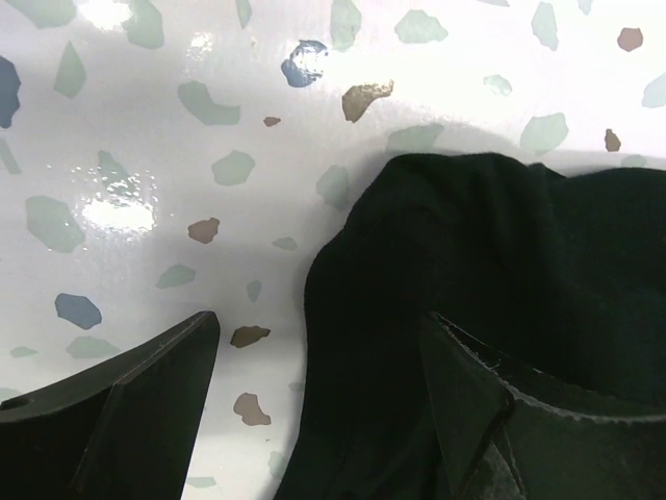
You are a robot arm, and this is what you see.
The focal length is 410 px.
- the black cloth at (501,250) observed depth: 15.5 centimeters
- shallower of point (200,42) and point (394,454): Point (200,42)
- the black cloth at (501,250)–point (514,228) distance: 1.0 centimeters
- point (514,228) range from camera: 15.4 centimeters
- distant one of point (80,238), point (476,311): Point (476,311)
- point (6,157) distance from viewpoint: 12.1 centimeters
